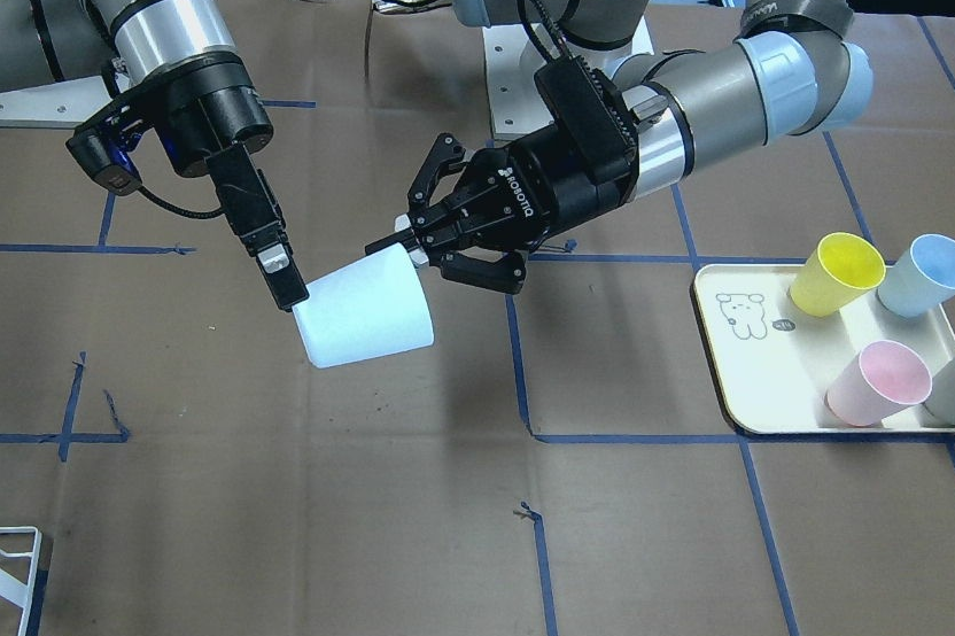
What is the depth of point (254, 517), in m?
0.806
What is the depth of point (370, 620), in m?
0.765
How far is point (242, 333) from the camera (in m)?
0.911
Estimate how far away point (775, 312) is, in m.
0.957
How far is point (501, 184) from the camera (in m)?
0.568
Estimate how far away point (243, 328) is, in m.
0.914
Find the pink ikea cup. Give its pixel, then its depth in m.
(885, 379), 0.877 m
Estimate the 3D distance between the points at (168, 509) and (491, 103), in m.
0.681
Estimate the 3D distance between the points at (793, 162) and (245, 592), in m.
0.899
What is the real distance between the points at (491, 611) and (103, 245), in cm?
60.2
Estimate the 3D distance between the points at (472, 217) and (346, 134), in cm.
55.4
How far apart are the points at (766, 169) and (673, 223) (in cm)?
17.6
